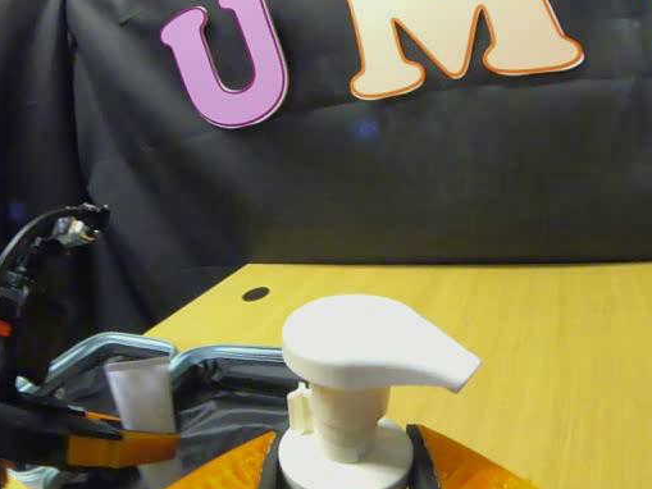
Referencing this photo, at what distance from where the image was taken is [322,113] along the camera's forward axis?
66.4 cm

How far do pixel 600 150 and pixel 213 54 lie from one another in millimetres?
706

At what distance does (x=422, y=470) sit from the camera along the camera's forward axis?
0.345ft

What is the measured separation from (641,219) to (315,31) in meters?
0.636

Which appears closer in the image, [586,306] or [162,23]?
[586,306]

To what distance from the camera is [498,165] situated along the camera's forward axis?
1.909 feet

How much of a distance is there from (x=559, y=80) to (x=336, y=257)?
533 mm

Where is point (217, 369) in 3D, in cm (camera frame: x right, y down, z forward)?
(-14.0, 18.0, 48.9)

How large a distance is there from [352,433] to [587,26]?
651 millimetres

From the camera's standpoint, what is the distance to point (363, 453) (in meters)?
0.108

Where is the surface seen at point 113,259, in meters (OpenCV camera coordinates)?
(-0.569, 0.041, 0.992)

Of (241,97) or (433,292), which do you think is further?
(241,97)

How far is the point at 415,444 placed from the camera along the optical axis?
0.121 meters

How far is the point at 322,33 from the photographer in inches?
23.77

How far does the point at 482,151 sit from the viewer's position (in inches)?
23.04

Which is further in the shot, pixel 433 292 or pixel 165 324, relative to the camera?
pixel 165 324

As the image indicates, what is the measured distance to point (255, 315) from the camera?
2.257 ft

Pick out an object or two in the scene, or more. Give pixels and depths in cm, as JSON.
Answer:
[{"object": "white pump bottle", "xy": [345, 462], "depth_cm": 10.7}]
